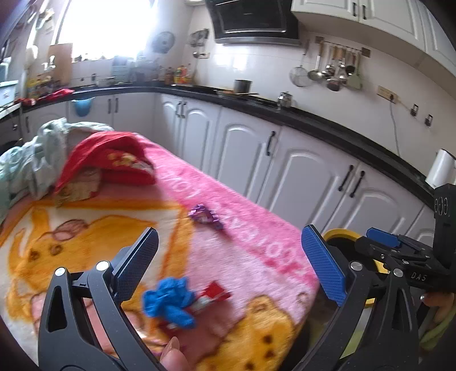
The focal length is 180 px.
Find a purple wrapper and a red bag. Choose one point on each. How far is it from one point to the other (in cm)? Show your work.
Purple wrapper: at (205, 215), depth ≈ 32.1 cm
Red bag: at (114, 160), depth ≈ 31.7 cm
Gap across the image ≈ 22.8 cm
Depth gap = 32.1 - 31.7 = 0.4 cm
Distance = sqrt(gap across the image^2 + depth gap^2) = sqrt(22.8^2 + 0.4^2) = 22.8 cm
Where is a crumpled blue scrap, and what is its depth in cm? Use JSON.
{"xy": [168, 300], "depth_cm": 15.6}
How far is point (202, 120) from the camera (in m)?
1.124
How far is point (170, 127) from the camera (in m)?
1.396
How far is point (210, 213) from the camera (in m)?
0.323
